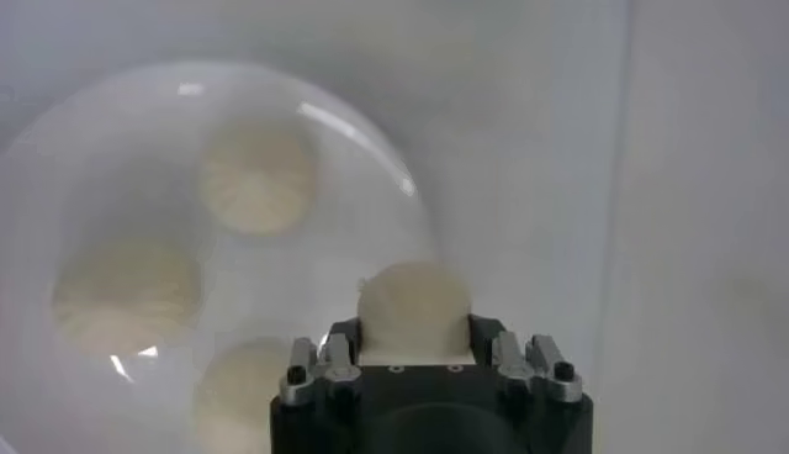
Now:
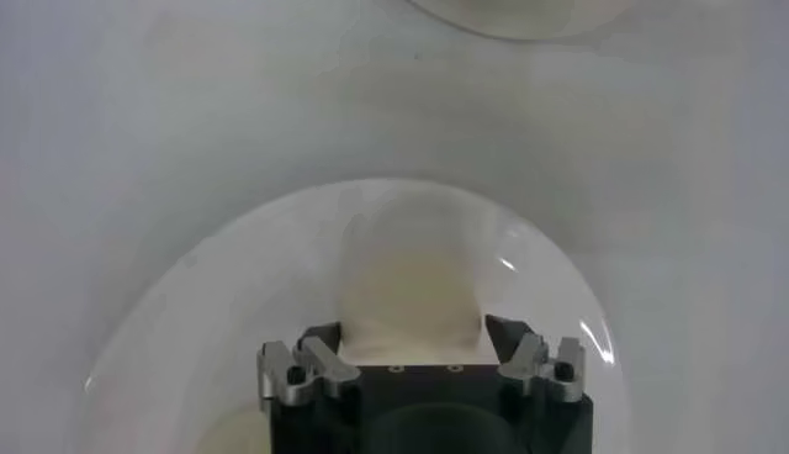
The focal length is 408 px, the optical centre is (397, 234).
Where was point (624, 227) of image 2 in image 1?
[448, 131]
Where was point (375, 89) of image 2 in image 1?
out of view
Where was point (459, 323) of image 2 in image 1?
[299, 186]
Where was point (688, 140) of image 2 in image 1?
[503, 68]
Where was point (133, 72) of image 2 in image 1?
out of view
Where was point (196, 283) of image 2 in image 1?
[71, 125]
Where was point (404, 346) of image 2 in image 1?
[253, 198]
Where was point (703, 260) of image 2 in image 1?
[514, 165]
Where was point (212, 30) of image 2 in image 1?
out of view
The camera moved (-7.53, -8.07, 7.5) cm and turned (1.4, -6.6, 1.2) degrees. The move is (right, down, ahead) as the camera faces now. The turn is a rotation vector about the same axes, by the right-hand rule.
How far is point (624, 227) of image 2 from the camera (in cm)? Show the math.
Same point in image 1: (448, 131)
Lens distortion: small
Corrected for the turn = (448, 131) rotated by (-1.4, 6.6, -1.2) degrees = (494, 138)
Parallax in x = 494 − 624 = -130 px
Pixels from centre = 494 − 397 = 97 px
Depth = (focal length × move right − pixels from centre × move ahead) ÷ parallax = (408 × (-7.53) − 97 × 7.5) ÷ (-130) = (-3072.24 − 727.5) ÷ (-130) = -3799.74 ÷ (-130) = 29.2 cm
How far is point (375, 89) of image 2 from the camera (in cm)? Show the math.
Same point in image 1: out of view, so can't triangulate
Depth by eye ≈ 24.3 cm
